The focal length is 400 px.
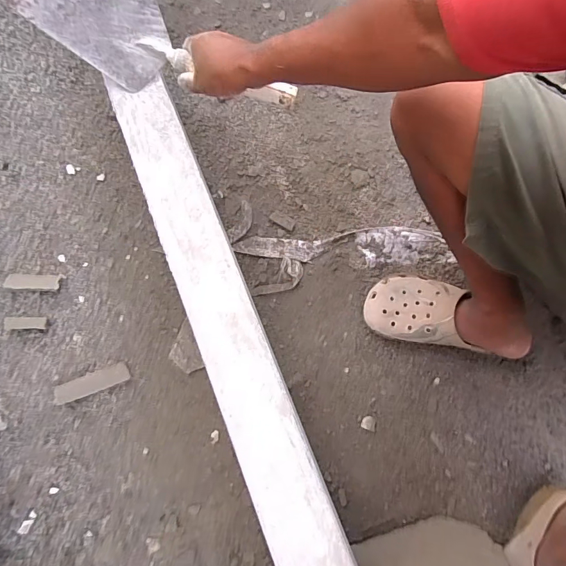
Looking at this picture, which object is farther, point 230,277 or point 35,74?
point 35,74

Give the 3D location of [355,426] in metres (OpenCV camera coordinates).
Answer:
(0.124, 0.231, 0.680)

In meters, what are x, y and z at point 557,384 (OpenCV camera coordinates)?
(0.486, 0.176, 0.680)

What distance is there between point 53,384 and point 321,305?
444mm

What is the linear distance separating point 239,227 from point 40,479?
0.494 meters

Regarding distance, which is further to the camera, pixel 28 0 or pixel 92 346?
pixel 92 346

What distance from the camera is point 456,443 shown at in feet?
2.238

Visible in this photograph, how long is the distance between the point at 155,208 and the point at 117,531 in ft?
1.667

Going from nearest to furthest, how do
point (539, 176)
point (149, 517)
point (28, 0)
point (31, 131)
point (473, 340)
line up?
point (539, 176) → point (28, 0) → point (473, 340) → point (149, 517) → point (31, 131)

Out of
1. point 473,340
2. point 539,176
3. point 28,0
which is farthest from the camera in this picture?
point 473,340

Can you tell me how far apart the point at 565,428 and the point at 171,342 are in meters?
0.688

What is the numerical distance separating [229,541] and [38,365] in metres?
0.410

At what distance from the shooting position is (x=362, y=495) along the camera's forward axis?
2.191ft

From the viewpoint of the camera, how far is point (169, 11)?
0.805m

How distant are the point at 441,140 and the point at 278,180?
383 millimetres

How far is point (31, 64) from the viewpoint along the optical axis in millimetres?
824

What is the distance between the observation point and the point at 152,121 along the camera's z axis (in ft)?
1.844

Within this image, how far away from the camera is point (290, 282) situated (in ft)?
2.365

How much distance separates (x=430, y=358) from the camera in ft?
2.290

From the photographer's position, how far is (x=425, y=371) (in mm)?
693

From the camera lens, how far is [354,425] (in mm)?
680

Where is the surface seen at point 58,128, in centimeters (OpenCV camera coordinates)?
(-42.7, -30.3, 79.4)

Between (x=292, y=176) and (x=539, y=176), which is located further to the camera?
(x=292, y=176)
